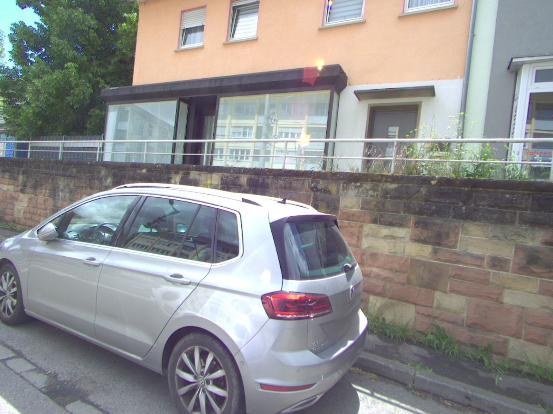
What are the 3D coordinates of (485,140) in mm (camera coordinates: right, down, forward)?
(2281, -694, 3792)

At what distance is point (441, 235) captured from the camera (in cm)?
382

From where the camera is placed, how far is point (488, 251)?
3.62m

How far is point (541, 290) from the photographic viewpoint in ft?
11.1

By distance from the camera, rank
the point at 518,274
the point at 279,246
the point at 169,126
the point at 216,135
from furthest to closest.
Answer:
1. the point at 169,126
2. the point at 216,135
3. the point at 518,274
4. the point at 279,246

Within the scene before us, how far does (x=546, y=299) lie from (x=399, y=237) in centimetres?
147

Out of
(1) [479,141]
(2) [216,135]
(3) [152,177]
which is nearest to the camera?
(1) [479,141]

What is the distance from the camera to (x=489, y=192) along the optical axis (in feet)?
11.9

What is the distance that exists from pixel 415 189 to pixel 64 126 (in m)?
14.0

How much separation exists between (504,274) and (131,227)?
3668 mm

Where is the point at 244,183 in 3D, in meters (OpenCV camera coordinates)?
(-0.49, -0.35, 5.26)

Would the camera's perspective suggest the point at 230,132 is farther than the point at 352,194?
Yes

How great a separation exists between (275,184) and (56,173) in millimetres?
5970

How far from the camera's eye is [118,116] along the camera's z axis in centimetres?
1176

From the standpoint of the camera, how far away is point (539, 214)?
11.3 feet

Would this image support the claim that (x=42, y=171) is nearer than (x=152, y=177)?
No

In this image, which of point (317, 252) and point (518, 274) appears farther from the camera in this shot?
point (518, 274)

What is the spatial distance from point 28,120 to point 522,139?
53.9 feet

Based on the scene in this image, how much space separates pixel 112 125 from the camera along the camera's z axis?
11.9 m

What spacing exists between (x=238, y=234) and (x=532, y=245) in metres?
3.05

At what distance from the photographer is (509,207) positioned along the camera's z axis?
3546mm

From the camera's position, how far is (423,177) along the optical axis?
169 inches

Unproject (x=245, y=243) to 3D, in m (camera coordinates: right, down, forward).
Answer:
(-0.21, 0.23, 2.29)
